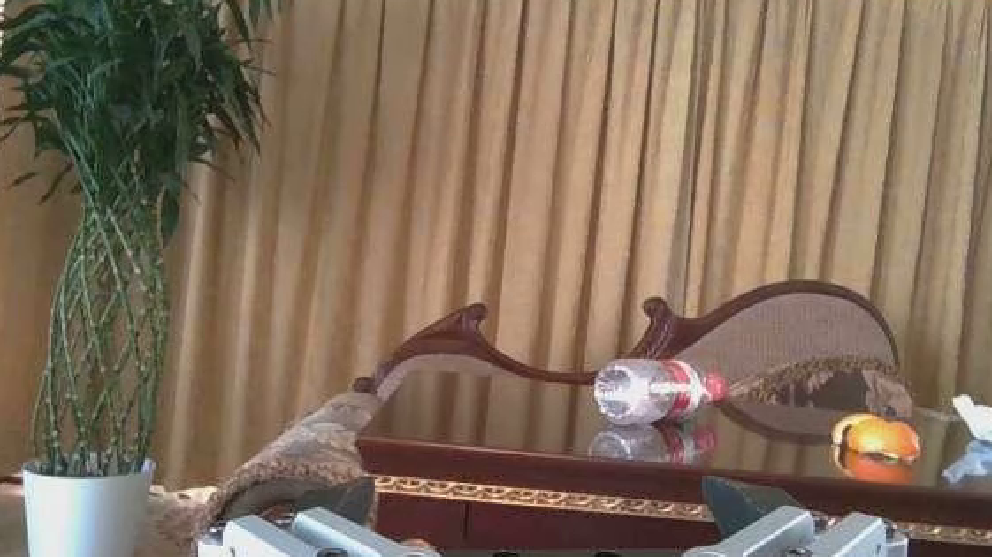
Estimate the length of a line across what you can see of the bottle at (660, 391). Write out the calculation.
Physical span ≈ 5.8 cm
Opposite edges: (660, 361), (660, 419)
Apparent span = 419 − 361 = 58 px
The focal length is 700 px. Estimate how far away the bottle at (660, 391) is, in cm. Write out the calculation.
Depth = focal length × physical span ÷ apparent span = 700 × 5.8 ÷ 58 = 70.0 cm
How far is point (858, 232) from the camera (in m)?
2.731
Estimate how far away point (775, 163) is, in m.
2.711
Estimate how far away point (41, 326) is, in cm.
248.5
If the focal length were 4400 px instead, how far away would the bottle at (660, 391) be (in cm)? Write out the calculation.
Depth = focal length × physical span ÷ apparent span = 4400 × 5.8 ÷ 58 = 440.0 cm
